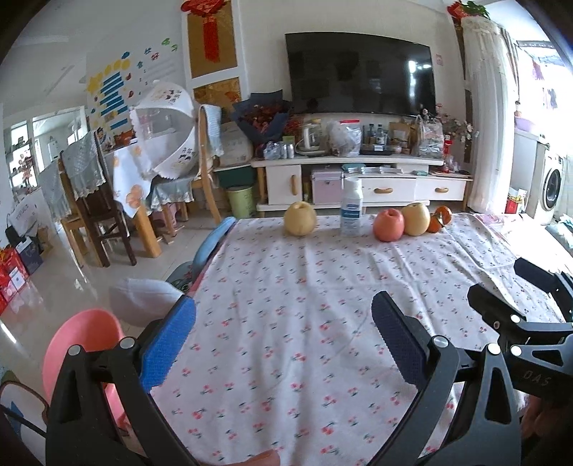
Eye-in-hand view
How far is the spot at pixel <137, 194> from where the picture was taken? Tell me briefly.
The spot at pixel <137, 194> appears at a camera distance of 113.2 cm.
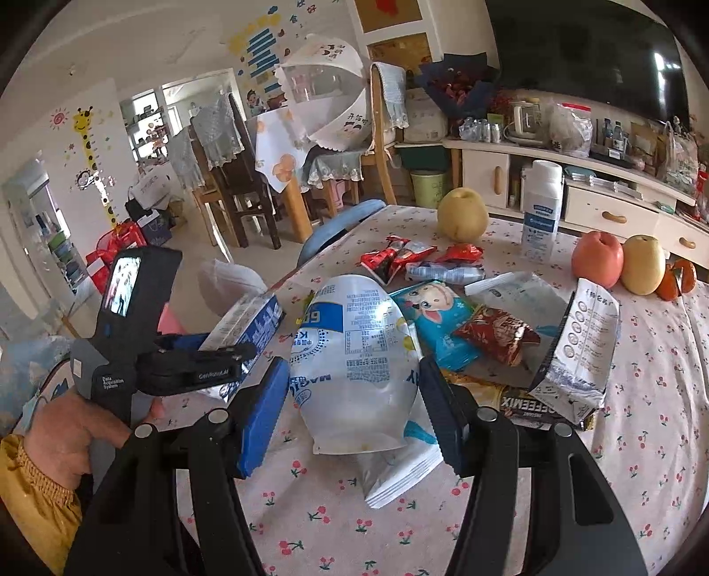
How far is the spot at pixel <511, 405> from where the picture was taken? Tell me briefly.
The spot at pixel <511, 405> appears at a camera distance of 17.2 cm.
